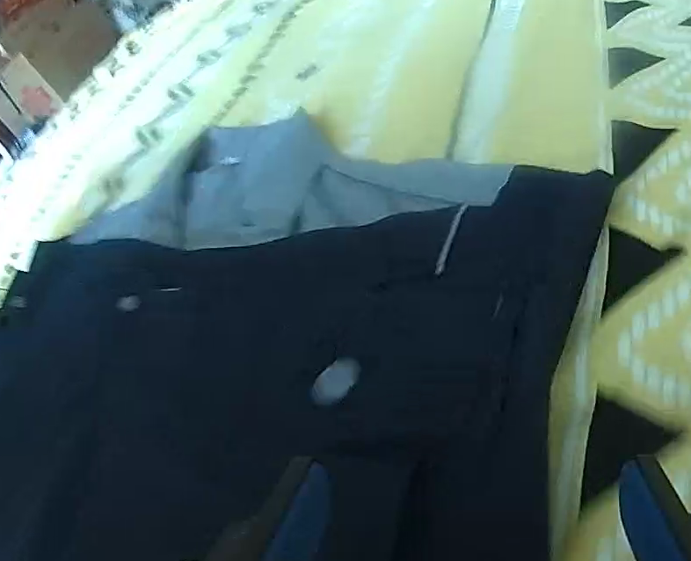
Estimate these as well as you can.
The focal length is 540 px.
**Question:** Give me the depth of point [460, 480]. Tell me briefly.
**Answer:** Maybe 148 millimetres.

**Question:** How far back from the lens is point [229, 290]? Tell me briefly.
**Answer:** Depth: 256 millimetres.

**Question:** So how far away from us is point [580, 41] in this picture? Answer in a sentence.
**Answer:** The depth is 260 millimetres.

